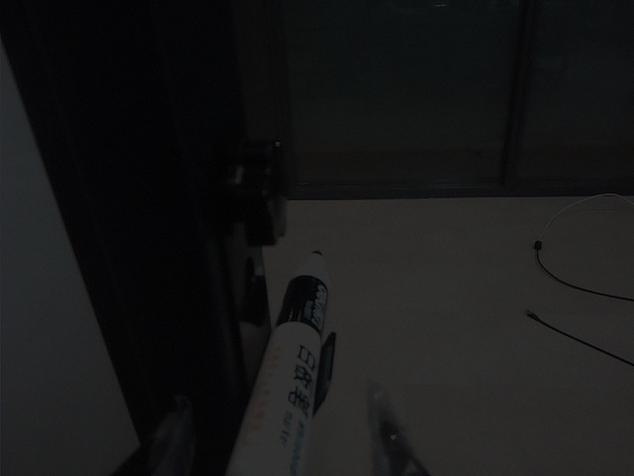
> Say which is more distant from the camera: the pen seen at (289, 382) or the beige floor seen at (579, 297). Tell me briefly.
The beige floor is the farther one.
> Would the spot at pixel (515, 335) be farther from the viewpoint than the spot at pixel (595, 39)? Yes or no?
no
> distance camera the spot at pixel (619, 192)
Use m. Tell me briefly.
Somewhere near 2.05 m.
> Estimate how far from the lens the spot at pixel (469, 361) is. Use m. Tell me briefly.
I'd estimate 1.23 m.
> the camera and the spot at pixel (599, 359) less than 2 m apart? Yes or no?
yes
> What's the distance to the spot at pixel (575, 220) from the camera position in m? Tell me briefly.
1.89 m, roughly.
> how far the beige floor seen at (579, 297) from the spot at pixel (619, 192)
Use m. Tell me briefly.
Around 0.88 m, point to point.
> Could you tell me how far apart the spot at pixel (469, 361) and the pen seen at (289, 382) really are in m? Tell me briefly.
It's about 1.23 m.
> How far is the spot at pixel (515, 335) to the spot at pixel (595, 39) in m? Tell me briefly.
It's about 1.25 m.
